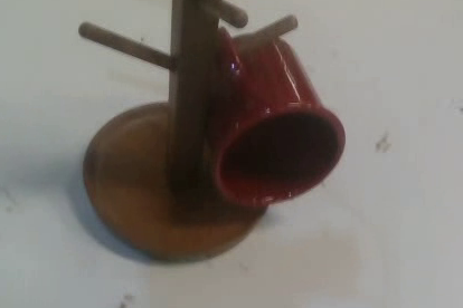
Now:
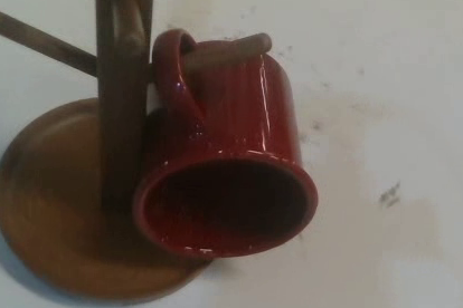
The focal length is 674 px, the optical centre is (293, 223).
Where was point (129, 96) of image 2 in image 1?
[200, 80]
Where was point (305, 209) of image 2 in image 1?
[335, 147]
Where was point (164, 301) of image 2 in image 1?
[234, 250]
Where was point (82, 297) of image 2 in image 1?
[171, 257]
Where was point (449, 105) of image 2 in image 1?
[409, 67]
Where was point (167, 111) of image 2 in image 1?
[226, 88]
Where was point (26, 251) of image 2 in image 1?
[122, 228]
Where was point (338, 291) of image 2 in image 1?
[362, 220]
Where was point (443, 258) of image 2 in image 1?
[435, 182]
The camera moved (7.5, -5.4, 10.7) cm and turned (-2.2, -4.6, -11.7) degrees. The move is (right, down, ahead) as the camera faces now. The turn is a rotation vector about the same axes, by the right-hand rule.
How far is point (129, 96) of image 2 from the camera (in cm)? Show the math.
Same point in image 1: (200, 80)
Lens distortion: small
Corrected for the turn = (200, 80) rotated by (2.2, 4.6, 11.7) degrees = (287, 43)
Shift in x = 287 - 129 = 158 px
Pixels from centre = 287 - 293 = -6 px
Depth = (focal length × move right - pixels from centre × move ahead) / shift = (674 × 7.5 - (-6) × 10.7) / 158 = (5055 - (-64.2)) / 158 = 5119.2 / 158 = 32.4 cm
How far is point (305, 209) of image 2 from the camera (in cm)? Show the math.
Same point in image 1: (335, 147)
Lens distortion: small
Corrected for the turn = (335, 147) rotated by (2.2, 4.6, 11.7) degrees = (407, 136)
Shift in x = 407 - 305 = 102 px
Pixels from centre = 407 - 293 = 114 px
Depth = (focal length × move right - pixels from centre × move ahead) / shift = (674 × 7.5 - 114 × 10.7) / 102 = (5055 - 1219.8) / 102 = 3835.2 / 102 = 37.6 cm
